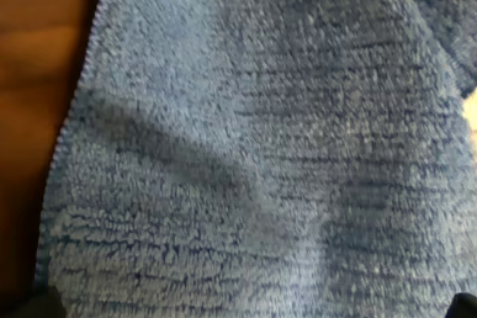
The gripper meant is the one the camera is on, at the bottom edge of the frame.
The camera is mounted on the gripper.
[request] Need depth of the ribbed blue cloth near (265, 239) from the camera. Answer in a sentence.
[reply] It's 132mm away.
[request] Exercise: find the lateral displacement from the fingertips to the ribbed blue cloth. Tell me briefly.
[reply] About 7mm right.
